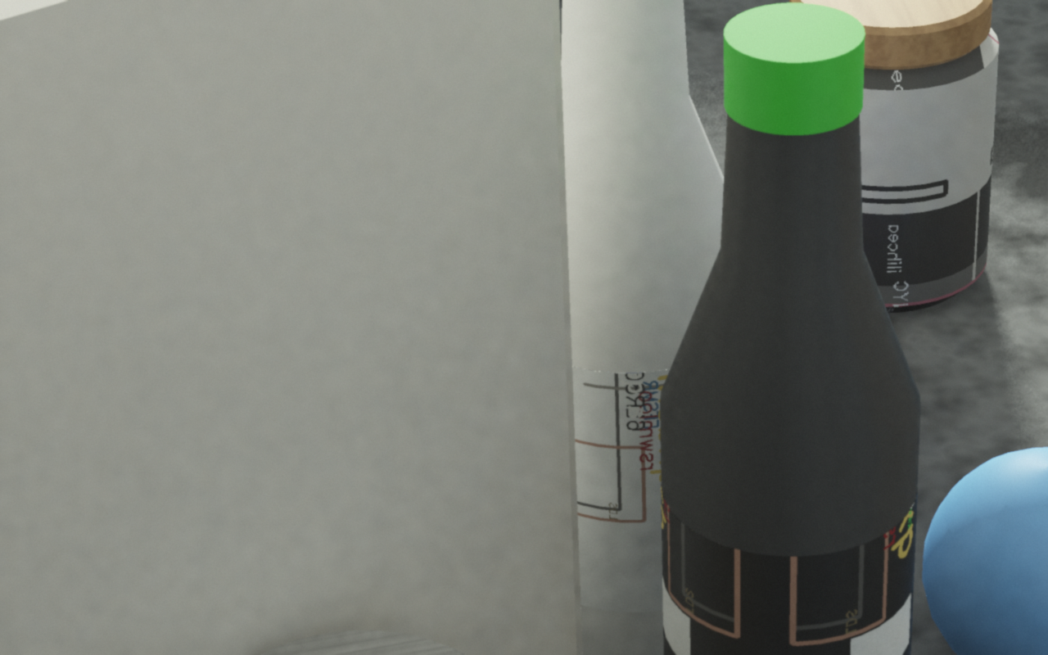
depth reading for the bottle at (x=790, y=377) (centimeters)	60.2
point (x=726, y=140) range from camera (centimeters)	59.5
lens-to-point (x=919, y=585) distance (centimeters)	79.7
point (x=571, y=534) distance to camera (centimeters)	65.2
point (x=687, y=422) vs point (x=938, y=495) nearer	point (x=687, y=422)
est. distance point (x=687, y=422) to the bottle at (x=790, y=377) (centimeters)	2.9
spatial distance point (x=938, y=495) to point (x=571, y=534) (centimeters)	21.7
